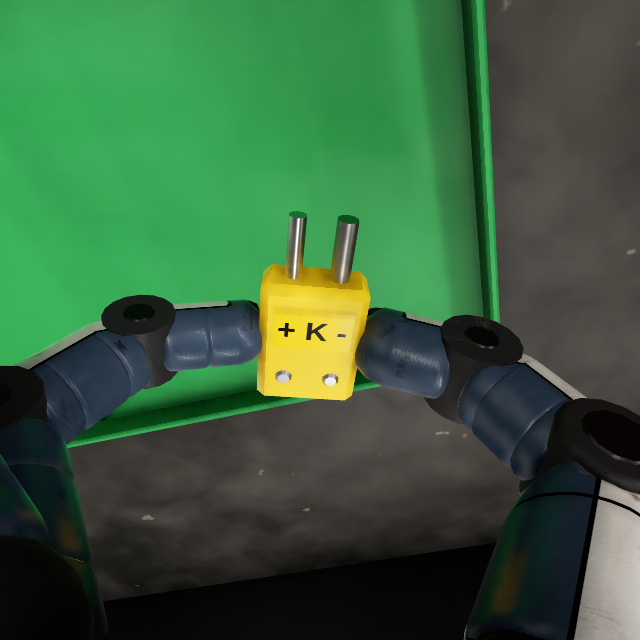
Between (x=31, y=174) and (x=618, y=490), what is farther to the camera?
(x=31, y=174)

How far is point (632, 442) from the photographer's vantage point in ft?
0.28

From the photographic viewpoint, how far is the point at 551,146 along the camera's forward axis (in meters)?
0.18

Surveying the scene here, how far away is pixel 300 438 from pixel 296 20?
20.9 cm

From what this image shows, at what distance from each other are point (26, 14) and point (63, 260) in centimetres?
9.1

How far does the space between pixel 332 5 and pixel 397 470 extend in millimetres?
248

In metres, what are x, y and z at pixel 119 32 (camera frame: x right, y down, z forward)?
(-0.066, -0.095, 0.156)

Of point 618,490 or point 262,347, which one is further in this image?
point 262,347

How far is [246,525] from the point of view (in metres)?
0.33

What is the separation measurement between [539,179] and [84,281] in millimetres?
198

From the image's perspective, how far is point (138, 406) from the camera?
25.7 centimetres

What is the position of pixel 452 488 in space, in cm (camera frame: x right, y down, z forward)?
(8.7, 11.0, 31.0)

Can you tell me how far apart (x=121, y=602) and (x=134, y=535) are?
0.10 meters

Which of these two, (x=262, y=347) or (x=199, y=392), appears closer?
(x=262, y=347)

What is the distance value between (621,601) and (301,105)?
16.4 cm

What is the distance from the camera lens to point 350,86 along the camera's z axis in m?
0.17

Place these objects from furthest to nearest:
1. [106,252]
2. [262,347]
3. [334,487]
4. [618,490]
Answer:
[334,487] > [106,252] > [262,347] > [618,490]

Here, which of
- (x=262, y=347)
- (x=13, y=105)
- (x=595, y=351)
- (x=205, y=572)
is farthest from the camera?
(x=205, y=572)

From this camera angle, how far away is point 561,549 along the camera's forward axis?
68 mm

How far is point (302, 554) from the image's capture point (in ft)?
1.16

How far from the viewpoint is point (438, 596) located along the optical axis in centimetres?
33.0

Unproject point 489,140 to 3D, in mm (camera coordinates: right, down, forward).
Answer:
(59, -62, 165)

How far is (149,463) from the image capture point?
291mm
